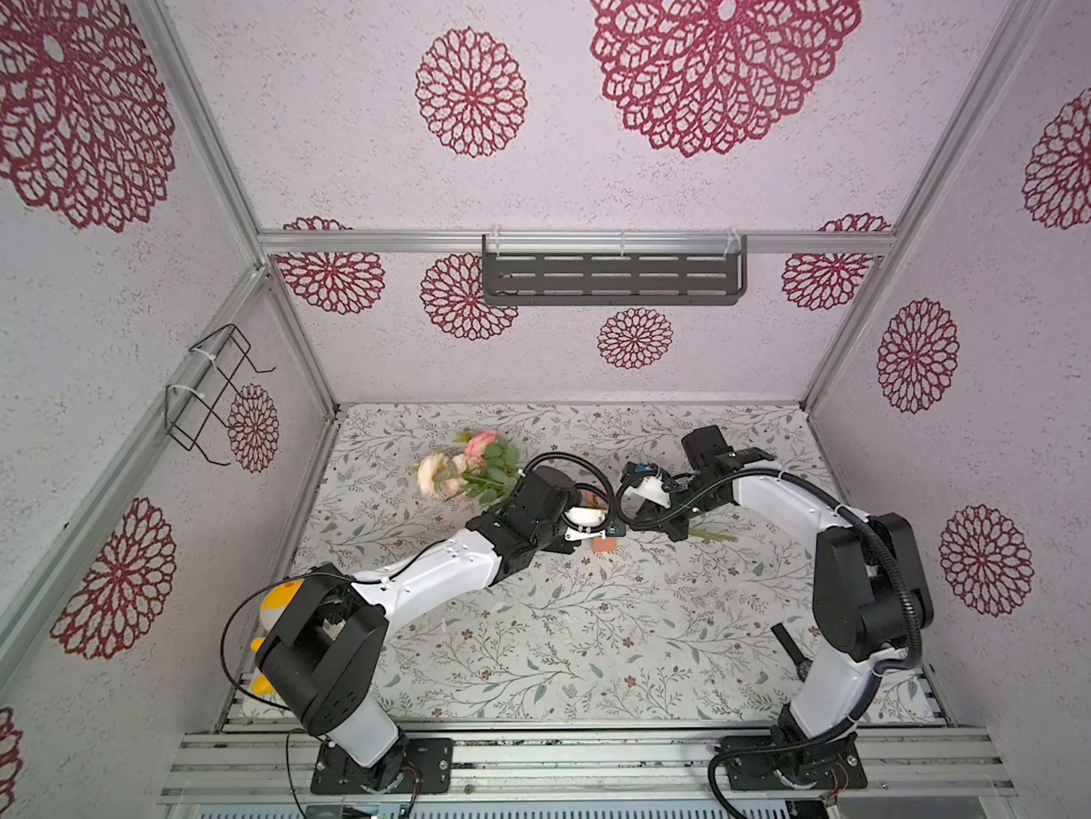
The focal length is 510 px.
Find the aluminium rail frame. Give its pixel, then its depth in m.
(213, 774), 0.764 m
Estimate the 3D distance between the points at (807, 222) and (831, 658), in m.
0.771
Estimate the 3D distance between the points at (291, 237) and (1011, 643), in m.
1.355
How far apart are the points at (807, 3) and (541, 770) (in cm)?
115.9
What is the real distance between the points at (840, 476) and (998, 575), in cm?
41.6
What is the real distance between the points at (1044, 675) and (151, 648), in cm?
124.8
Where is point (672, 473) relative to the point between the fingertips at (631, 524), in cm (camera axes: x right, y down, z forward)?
5.4, -9.5, -8.3
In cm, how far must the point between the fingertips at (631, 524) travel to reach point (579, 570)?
13.9
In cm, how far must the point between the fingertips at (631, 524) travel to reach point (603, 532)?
18.9
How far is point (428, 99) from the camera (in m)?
0.785
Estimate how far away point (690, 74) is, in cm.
76.3
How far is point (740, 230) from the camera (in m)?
0.937
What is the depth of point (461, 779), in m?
0.746
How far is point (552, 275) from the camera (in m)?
0.950
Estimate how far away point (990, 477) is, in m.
0.785
